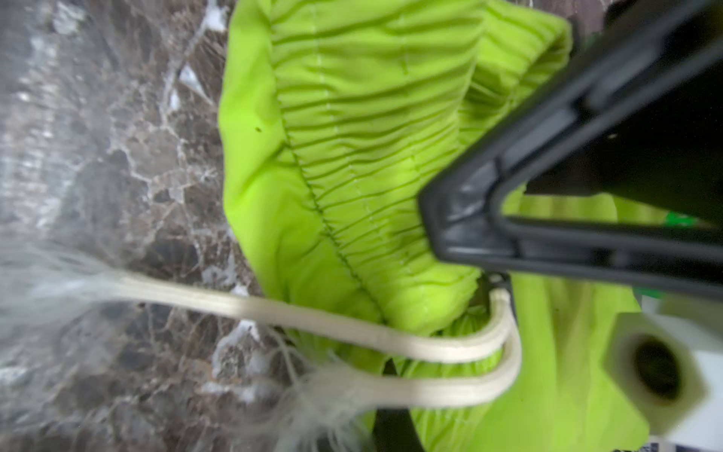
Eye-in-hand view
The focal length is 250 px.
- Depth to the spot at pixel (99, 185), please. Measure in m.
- about 0.073 m
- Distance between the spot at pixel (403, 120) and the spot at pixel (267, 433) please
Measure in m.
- about 0.117 m
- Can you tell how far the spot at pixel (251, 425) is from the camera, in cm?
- about 9.4 cm
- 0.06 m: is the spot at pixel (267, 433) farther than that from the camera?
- yes
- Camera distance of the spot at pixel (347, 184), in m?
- about 0.088 m
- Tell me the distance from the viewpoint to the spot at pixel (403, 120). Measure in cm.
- about 8.1 cm
